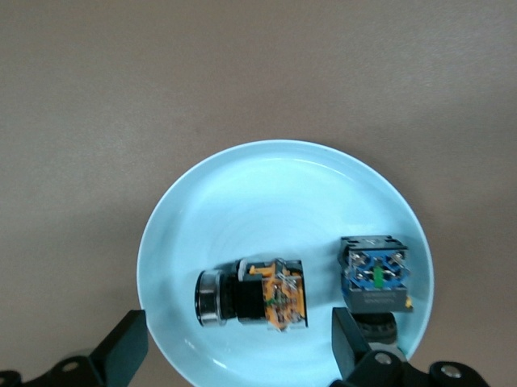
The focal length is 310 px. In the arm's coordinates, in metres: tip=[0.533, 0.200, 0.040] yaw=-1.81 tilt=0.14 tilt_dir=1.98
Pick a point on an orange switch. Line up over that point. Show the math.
Orange switch: at (266, 293)
Where the gripper would land: (247, 295)
Offset right in the image ≈ 0.011 m
Offset up in the image ≈ 0.002 m
Image right, in the arm's axes = (cos(yaw), sin(yaw)) = (cos(-1.81), sin(-1.81)) = (-0.237, -0.972)
Image up, in the arm's axes = (-sin(yaw), cos(yaw)) = (0.972, -0.237)
Move = offset right * image right + offset up * image up = 0.011 * (-0.237, -0.972) + 0.002 * (0.972, -0.237) = (-0.001, -0.011) m
Goal = tip + move = (0.533, 0.200) + (-0.001, -0.011) = (0.532, 0.189) m
Length of the move = sqrt((-0.001)^2 + (-0.011)^2) = 0.011 m
Lined up already (within 0.02 m)? 0.011 < 0.02, so yes
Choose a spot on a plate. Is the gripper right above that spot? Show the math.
Plate: at (266, 194)
Where the gripper would land: (247, 295)
Offset right in the image ≈ 0.010 m
Offset up in the image ≈ 0.056 m
Image right, in the arm's axes = (cos(yaw), sin(yaw)) = (cos(-1.81), sin(-1.81)) = (-0.237, -0.972)
Image up, in the arm's axes = (-sin(yaw), cos(yaw)) = (0.972, -0.237)
Move = offset right * image right + offset up * image up = 0.010 * (-0.237, -0.972) + 0.056 * (0.972, -0.237) = (0.052, -0.023) m
Goal = tip + move = (0.533, 0.200) + (0.052, -0.023) = (0.585, 0.177) m
Length of the move = sqrt(0.052^2 + (-0.023)^2) = 0.057 m
Lined up (within 0.02 m)? 0.057 >= 0.02, so no
